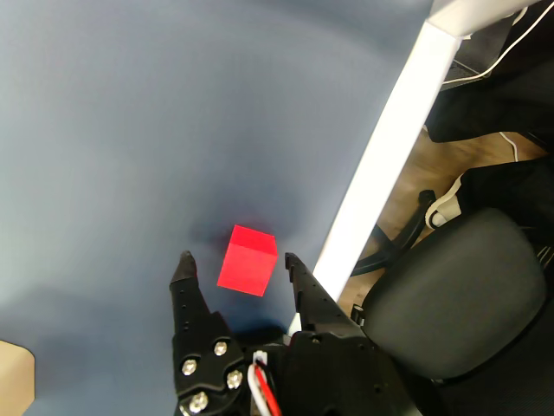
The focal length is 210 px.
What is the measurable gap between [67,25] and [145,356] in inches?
9.95

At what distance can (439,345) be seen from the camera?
49.2cm

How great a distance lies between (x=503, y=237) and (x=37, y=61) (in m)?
0.749

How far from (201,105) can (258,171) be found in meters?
0.059

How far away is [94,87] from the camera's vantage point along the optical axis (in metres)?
0.143

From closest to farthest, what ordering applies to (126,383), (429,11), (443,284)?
(429,11) < (126,383) < (443,284)

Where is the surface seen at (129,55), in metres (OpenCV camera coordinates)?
(-0.093, -0.100, 0.138)

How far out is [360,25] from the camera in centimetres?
13.9

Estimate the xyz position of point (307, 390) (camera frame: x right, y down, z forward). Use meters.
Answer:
(0.011, 0.056, 0.065)

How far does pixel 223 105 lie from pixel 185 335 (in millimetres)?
137

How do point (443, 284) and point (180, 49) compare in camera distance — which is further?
point (443, 284)

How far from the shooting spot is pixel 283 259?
17.6 cm

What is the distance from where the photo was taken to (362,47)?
143 mm

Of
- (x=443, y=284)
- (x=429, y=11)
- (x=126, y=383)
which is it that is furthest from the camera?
(x=443, y=284)

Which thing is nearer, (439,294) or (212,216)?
(212,216)

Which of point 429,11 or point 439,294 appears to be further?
point 439,294

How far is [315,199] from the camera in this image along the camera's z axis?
0.544 ft

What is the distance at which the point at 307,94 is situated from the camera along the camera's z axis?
5.85 inches

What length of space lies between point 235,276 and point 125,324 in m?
0.119

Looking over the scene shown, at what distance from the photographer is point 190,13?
0.437 feet

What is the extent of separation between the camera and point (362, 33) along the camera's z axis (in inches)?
5.52

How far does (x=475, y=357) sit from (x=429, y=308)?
202mm

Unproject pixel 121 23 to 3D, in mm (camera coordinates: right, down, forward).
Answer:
(-95, -117, 133)
